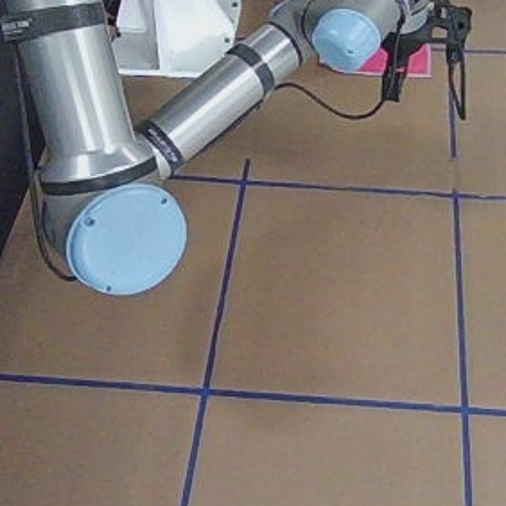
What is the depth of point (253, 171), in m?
1.27
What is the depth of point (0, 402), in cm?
101.5
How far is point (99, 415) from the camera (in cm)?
100.3
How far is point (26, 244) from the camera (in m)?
1.15
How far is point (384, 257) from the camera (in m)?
1.16
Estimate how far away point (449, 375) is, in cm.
103.8
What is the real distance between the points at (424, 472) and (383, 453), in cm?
6.5
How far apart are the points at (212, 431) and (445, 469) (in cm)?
34.7
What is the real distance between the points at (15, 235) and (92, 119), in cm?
65.2
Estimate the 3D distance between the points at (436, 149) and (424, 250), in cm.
23.4
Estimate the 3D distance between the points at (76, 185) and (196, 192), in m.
0.61
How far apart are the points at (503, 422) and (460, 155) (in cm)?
52.0
